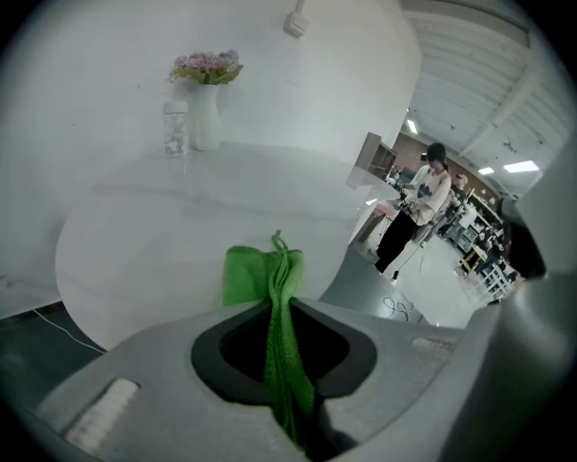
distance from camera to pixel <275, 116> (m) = 0.54
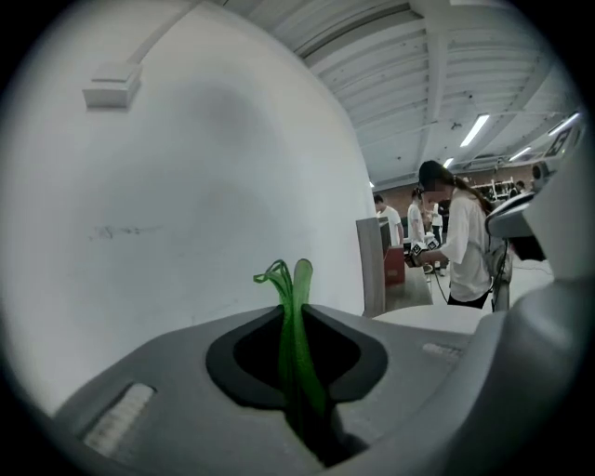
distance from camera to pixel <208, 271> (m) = 0.20
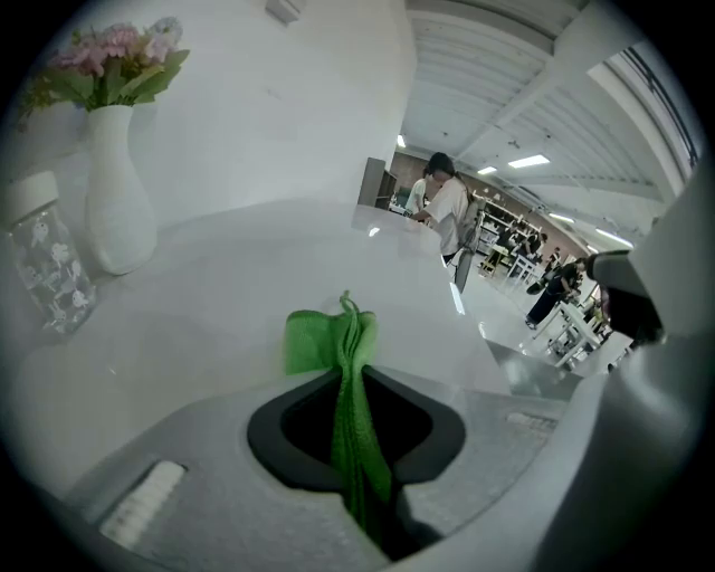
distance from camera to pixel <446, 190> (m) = 1.11
